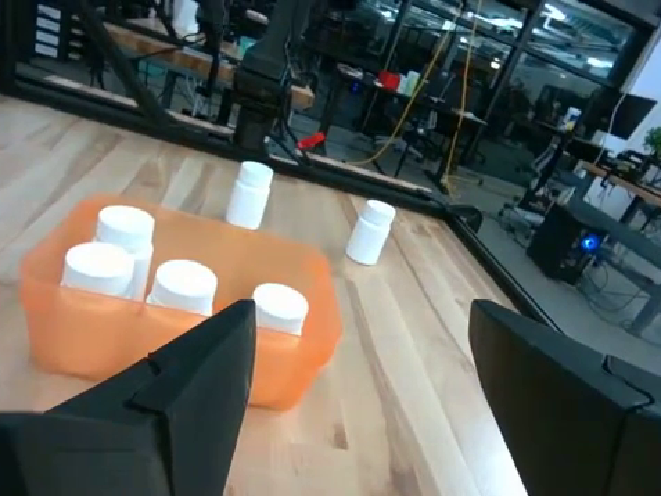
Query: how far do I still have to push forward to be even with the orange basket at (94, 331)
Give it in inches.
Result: 4.6 inches
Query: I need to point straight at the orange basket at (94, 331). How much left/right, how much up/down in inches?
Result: left: 5.4 inches, down: 2.8 inches
